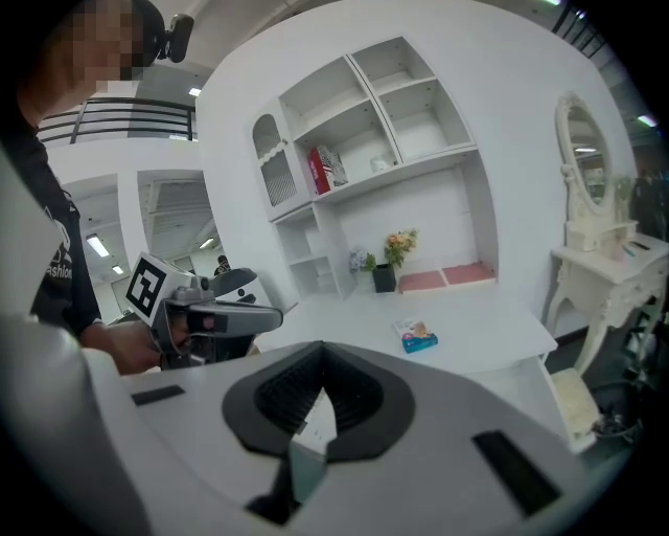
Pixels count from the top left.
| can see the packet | 1. |
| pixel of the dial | Dial not found. |
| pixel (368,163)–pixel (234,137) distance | 49.3 inches. |
